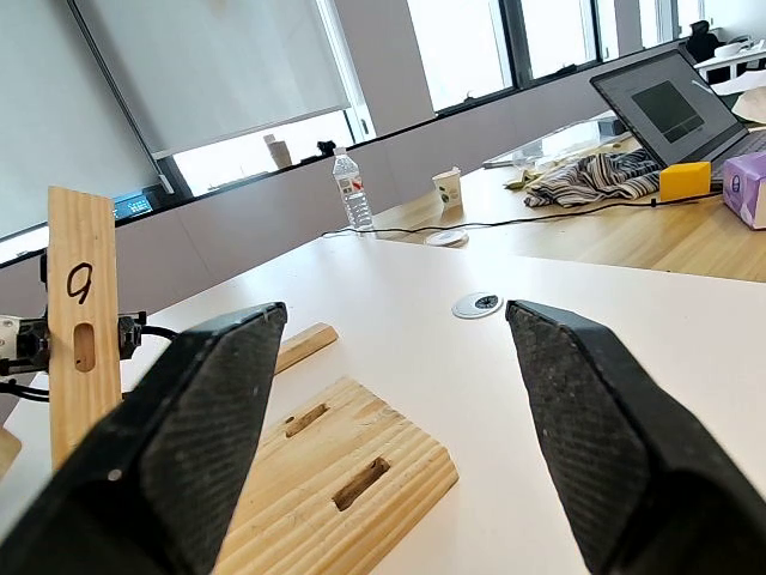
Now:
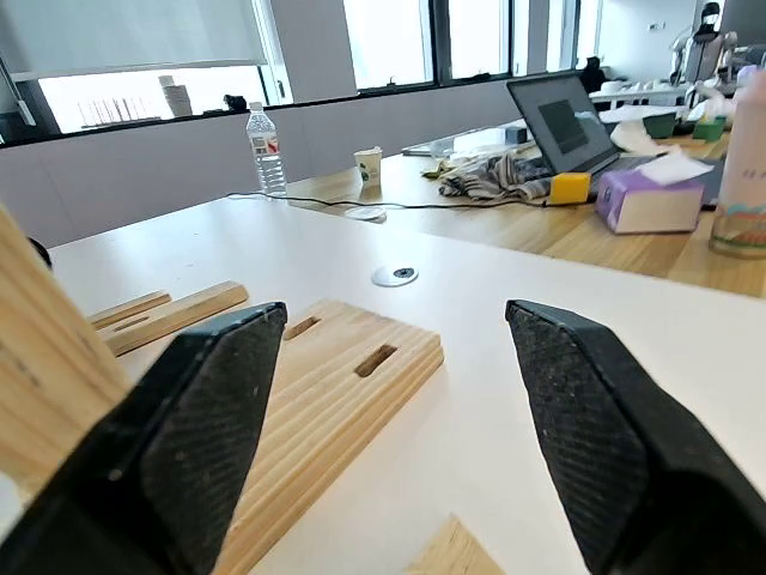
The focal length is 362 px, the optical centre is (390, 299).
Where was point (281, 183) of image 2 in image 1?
[367, 217]
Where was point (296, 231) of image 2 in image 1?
[380, 264]
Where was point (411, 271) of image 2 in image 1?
[494, 299]
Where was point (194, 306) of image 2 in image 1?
[291, 349]
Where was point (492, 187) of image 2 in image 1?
[586, 191]
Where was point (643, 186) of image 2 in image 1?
out of view
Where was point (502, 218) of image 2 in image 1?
[601, 225]
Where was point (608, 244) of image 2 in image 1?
[746, 245]
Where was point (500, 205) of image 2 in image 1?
[598, 210]
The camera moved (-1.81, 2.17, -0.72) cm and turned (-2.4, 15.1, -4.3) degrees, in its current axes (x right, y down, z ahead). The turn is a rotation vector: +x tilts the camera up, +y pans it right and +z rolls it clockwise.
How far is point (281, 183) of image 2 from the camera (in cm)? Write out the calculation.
Same point in image 1: (367, 217)
Lens distortion: small
With the camera's turn undone = (367, 217) rotated by (2.4, -15.1, 4.3) degrees = (274, 191)
Disparity in y = 191 - 183 = 8 px, too small to triangulate
Depth by eye: about 101.4 cm
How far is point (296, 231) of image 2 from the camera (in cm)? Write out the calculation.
Same point in image 1: (380, 264)
Lens distortion: small
With the camera's turn undone = (380, 264) rotated by (2.4, -15.1, 4.3) degrees = (285, 242)
Disparity in x = 285 - 296 = -11 px
Pixels from centre = 285 - 390 = -105 px
Depth = (focal length * move right - pixels from centre * move ahead) / disparity = (362 * (-1.81) - (-105) * (-0.72)) / (-11) = (-655.22 - 75.6) / (-11) = -730.82 / (-11) = 66.4 cm
